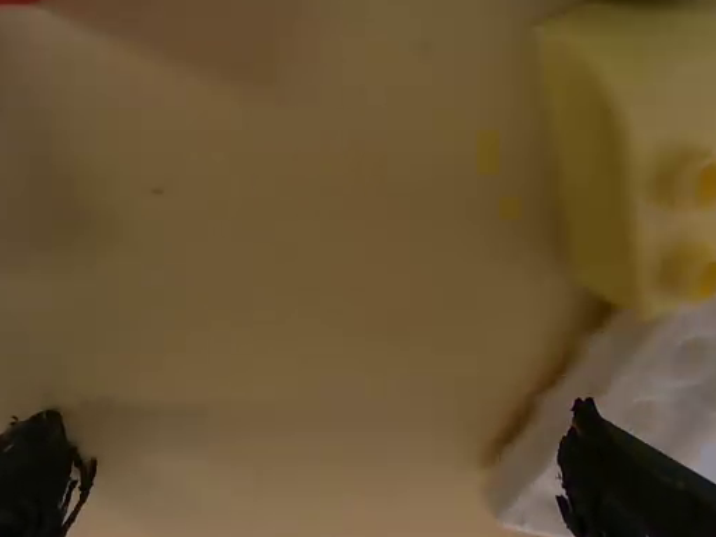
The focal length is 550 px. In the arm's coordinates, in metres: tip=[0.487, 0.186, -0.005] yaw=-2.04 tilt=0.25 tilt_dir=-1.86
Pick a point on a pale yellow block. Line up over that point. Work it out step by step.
Pale yellow block: at (634, 158)
Going straight down, the gripper lands at: (299, 407)
Offset right in the image ≈ 0.044 m
Offset up in the image ≈ 0.050 m
Image right, in the arm's axes = (cos(yaw), sin(yaw)) = (cos(-2.04), sin(-2.04)) = (-0.452, -0.892)
Image up, in the arm's axes = (-sin(yaw), cos(yaw)) = (0.892, -0.452)
Move = offset right · image right + offset up · image up = 0.044 · (-0.452, -0.892) + 0.050 · (0.892, -0.452) = (0.025, -0.062) m
Goal = tip + move = (0.487, 0.186) + (0.025, -0.062) = (0.512, 0.124) m
Length of the move = √(0.025² + (-0.062)²) = 0.067 m
Already lined up (within 0.02 m)? 0.067 ≥ 0.02, so no
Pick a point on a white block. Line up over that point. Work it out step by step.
White block: at (648, 425)
Going straight down, the gripper lands at: (299, 407)
Offset right in the image ≈ 0.070 m
Offset up in the image ≈ -0.010 m
Image right, in the arm's axes = (cos(yaw), sin(yaw)) = (cos(-2.04), sin(-2.04)) = (-0.452, -0.892)
Image up, in the arm's axes = (-sin(yaw), cos(yaw)) = (0.892, -0.452)
Move = offset right · image right + offset up · image up = 0.070 · (-0.452, -0.892) + (-0.010) · (0.892, -0.452) = (-0.041, -0.058) m
Goal = tip + move = (0.487, 0.186) + (-0.041, -0.058) = (0.446, 0.128) m
Length of the move = √((-0.041)² + (-0.058)²) = 0.071 m
Already lined up (within 0.02 m)? 0.071 ≥ 0.02, so no
